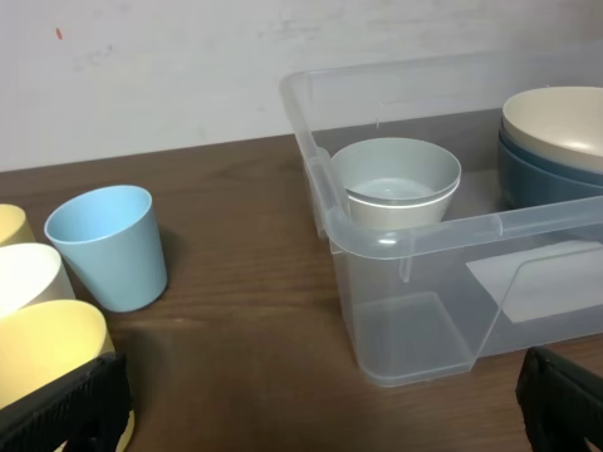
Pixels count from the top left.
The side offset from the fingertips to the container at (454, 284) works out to 0.07m to the right.
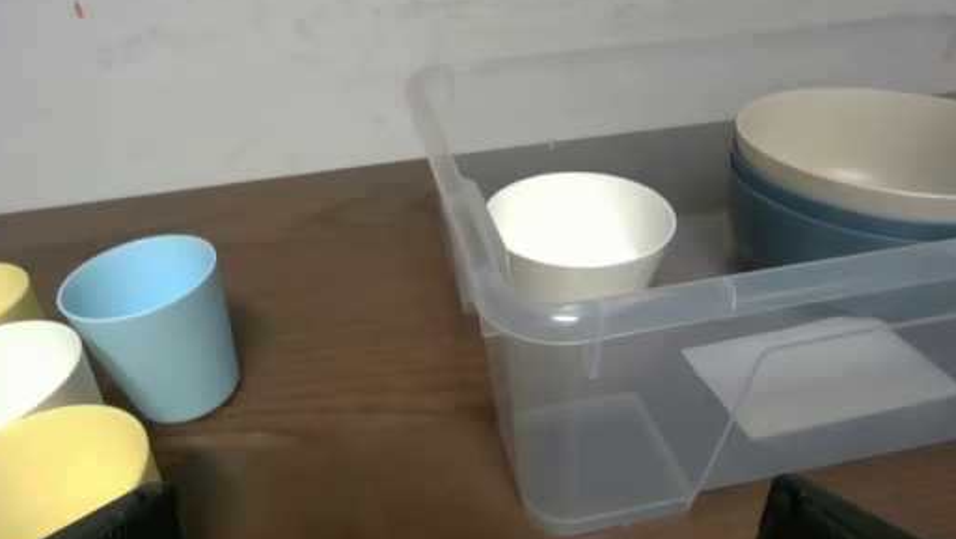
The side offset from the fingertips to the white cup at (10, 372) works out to 0.21m to the left.
